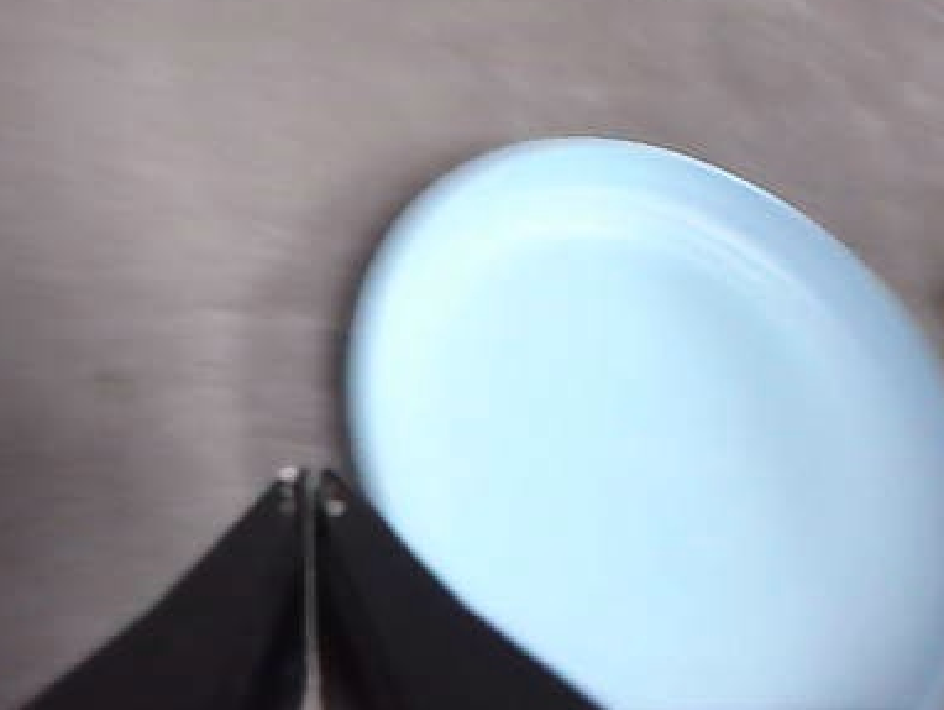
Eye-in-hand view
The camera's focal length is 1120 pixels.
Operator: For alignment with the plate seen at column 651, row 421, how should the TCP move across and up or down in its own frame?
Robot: Right 10.6 cm; down 9.1 cm.
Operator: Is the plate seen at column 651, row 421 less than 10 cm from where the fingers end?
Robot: No.
